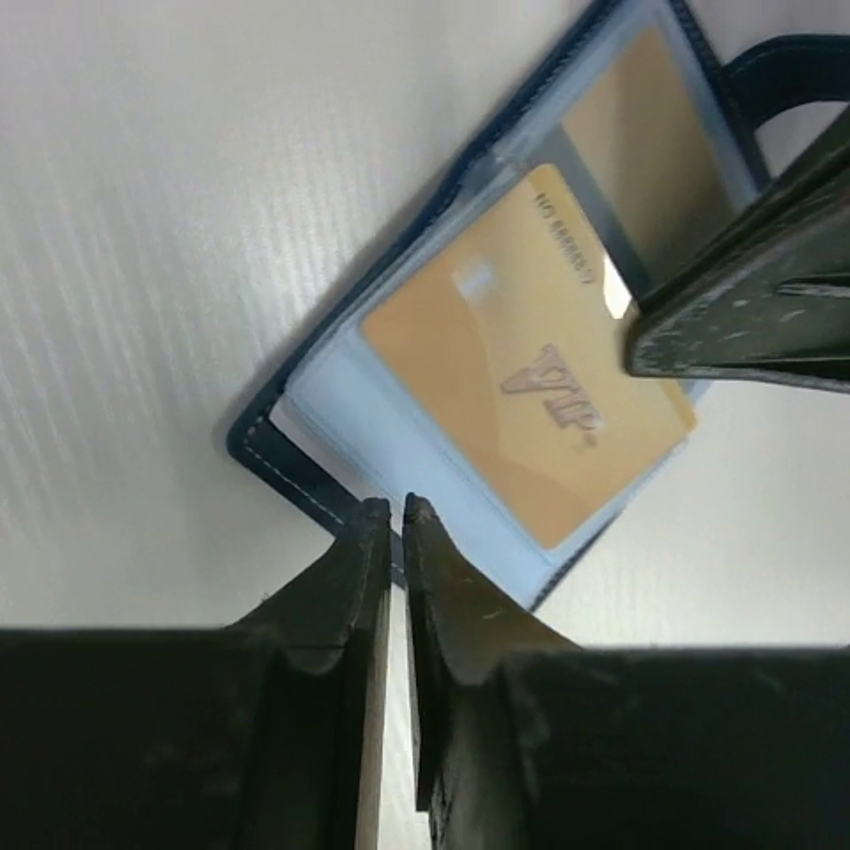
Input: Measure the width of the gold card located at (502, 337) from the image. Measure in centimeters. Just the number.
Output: 5.0
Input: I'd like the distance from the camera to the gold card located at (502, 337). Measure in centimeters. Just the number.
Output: 15.9
